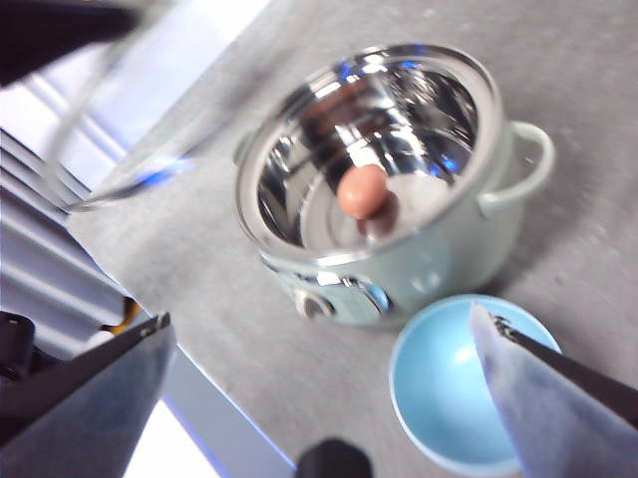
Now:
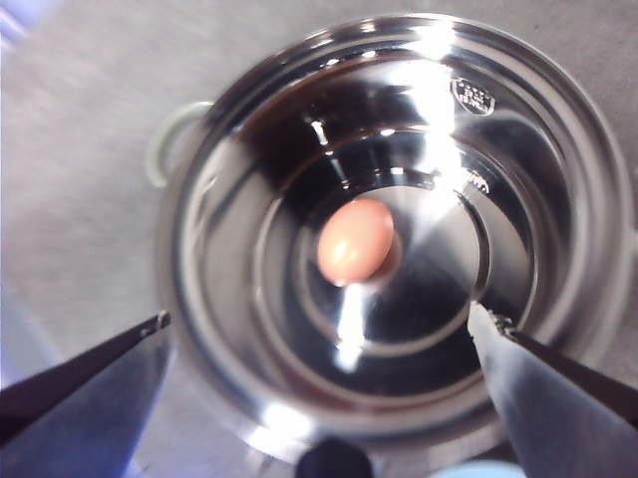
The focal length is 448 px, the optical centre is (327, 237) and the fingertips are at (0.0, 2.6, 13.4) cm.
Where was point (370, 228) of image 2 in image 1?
[367, 180]
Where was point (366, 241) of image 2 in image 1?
[365, 188]
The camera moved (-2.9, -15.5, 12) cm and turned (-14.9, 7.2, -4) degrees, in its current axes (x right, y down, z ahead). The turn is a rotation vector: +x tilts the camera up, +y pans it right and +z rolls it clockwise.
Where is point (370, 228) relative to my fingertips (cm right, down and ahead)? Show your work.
In image 1: (367, 180)
Lens distortion: small
Corrected for the turn = (367, 180) rotated by (14.9, -7.2, 4) degrees = (320, 56)
Shift in y = 56 - 228 = -172 px
Pixels from centre = 56 - 237 = -181 px
Depth = (focal length * move down - pixels from centre * move ahead) / shift = (448 * (-15.5) - (-181) * 12) / (-172) = (-6944 - (-2172)) / (-172) = -4772 / (-172) = 27.7 cm
Right of the camera = (x - centre x) * depth / focal length = (370 - 327) * 27.7 / 448 = 2.7 cm
Down from the camera = (y - centre y) * depth / focal length = (228 - 237) * 27.7 / 448 = -0.6 cm
Offset = (right, down, depth) - fingertips = (2.7, -0.6, 27.7) - (0.0, 2.6, 13.4) = (2.7, -3.2, 14.3) cm
Between the fingers? no
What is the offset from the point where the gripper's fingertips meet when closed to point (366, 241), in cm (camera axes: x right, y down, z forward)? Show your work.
In image 1: (365, 188)
Lens distortion: small
Corrected for the turn = (365, 188) rotated by (14.9, -7.2, 4) degrees = (317, 65)
Shift in y = 65 - 241 = -176 px
Pixels from centre = 65 - 237 = -172 px
Depth = (focal length * move down - pixels from centre * move ahead) / shift = (448 * (-15.5) - (-172) * 12) / (-176) = (-6944 - (-2064)) / (-176) = -4880 / (-176) = 27.7 cm
Right of the camera = (x - centre x) * depth / focal length = (366 - 327) * 27.7 / 448 = 2.4 cm
Down from the camera = (y - centre y) * depth / focal length = (241 - 237) * 27.7 / 448 = 0.2 cm
Offset = (right, down, depth) - fingertips = (2.4, 0.2, 27.7) - (0.0, 2.6, 13.4) = (2.4, -2.4, 14.3) cm
Between the fingers? no
